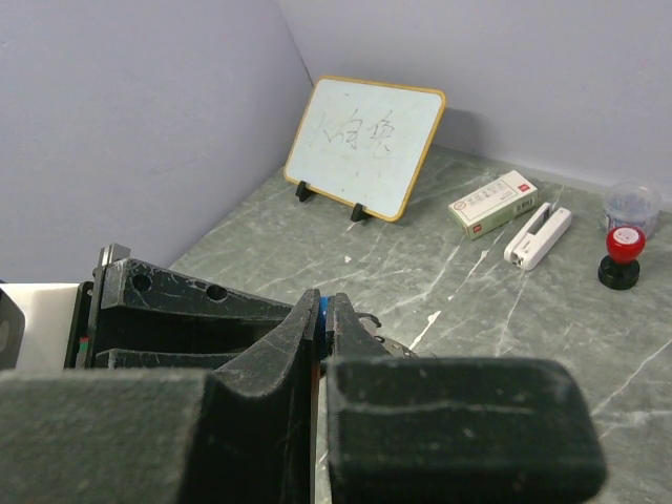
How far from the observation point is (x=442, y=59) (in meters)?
0.638

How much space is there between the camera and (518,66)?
0.563 m

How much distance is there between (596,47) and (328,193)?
439 millimetres

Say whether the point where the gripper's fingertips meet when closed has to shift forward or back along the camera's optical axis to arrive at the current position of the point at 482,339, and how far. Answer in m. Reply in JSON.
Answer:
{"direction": "forward", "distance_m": 0.348}

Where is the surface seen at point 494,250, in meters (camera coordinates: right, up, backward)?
(0.209, -0.002, -0.575)

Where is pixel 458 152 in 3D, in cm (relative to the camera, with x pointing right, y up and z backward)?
(20.5, 17.3, -73.9)

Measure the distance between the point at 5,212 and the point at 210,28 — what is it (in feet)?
1.465

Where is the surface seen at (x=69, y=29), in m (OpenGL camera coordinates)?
(-0.397, 0.318, -0.592)

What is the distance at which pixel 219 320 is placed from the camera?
186mm

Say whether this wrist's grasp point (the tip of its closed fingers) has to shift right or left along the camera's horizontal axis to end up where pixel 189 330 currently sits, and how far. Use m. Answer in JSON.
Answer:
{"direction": "left", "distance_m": 0.069}

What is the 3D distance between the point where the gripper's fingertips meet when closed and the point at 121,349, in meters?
0.090

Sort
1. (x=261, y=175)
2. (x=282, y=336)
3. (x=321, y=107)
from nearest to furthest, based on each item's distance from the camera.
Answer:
(x=282, y=336) → (x=321, y=107) → (x=261, y=175)

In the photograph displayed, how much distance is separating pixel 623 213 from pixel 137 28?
750 millimetres

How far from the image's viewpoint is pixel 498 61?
1.893 feet

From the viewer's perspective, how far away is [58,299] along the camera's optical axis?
0.168 meters

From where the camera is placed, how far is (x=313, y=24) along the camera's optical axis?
2.542ft

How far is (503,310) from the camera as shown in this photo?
0.513 metres

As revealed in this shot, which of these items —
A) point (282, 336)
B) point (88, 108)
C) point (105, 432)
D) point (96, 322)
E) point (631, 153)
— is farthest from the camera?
point (88, 108)

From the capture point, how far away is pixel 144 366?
156 mm

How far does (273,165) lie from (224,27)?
0.941ft

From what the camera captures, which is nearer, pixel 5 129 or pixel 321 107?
pixel 5 129

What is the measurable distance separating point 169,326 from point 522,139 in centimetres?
61.9

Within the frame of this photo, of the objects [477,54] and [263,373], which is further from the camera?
[477,54]

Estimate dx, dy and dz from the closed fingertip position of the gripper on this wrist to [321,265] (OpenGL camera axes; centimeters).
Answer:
(-3.3, -0.9, -52.1)

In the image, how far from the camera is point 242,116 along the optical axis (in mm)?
828

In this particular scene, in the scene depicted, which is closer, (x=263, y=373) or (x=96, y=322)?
(x=263, y=373)

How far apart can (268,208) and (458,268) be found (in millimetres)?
409
